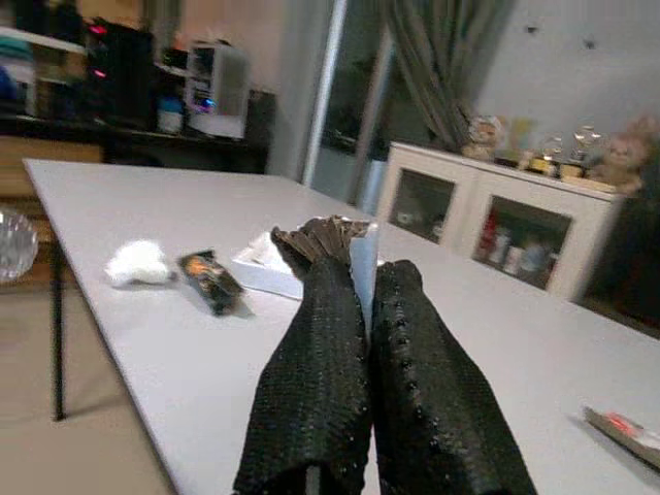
> In this picture, how far from the camera is the spot at pixel column 188, row 447? (Unit: inches) Roughly is fine. Number only.
11
> distance from camera to the spot at pixel column 582, row 264? (Unit: inches) Roughly is fine. Number only.
41
> does the spot at pixel column 345, row 338 sit further than 1 inch away from the lens
Write 1 for yes and 0 for no.
1
